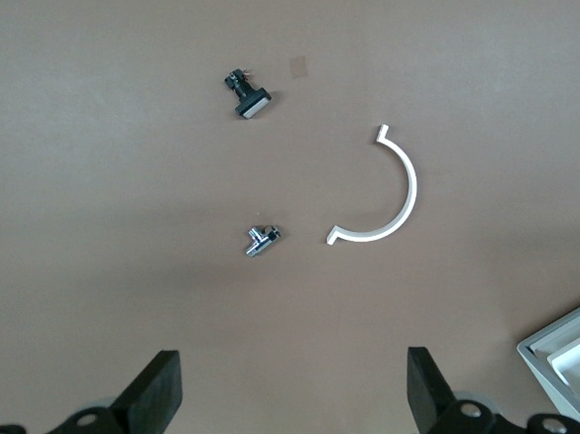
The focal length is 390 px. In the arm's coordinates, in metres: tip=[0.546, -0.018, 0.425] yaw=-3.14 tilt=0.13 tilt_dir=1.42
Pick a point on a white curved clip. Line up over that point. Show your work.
White curved clip: at (338, 232)
Going straight down, the gripper lands at: (318, 193)
Error right in the picture ≈ 0.029 m
Error up in the picture ≈ -0.057 m
Picture right, in the arm's axes = (cos(yaw), sin(yaw)) = (cos(-3.14), sin(-3.14)) = (-1.000, -0.002)
Picture up, in the arm's axes = (-sin(yaw), cos(yaw)) = (0.002, -1.000)
Move = error right * picture right + error up * picture up = 0.029 * (-1.000, -0.002) + (-0.057) * (0.002, -1.000) = (-0.029, 0.057) m
Target = tip + move = (0.546, -0.018) + (-0.029, 0.057) = (0.517, 0.039) m
Distance to move = sqrt((-0.029)^2 + 0.057^2) = 0.064 m
Already lined up (within 0.02 m)? 0.064 >= 0.02, so no
